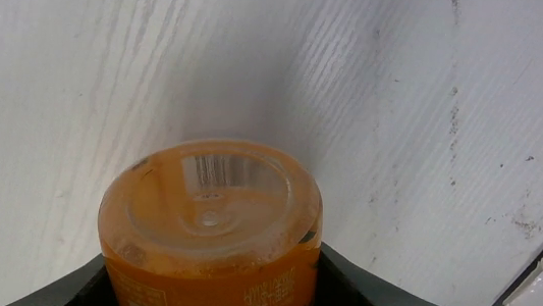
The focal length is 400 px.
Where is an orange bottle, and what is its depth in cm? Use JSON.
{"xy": [211, 223], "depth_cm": 11.8}
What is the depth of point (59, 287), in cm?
9.9
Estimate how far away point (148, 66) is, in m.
0.15
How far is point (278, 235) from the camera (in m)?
0.11
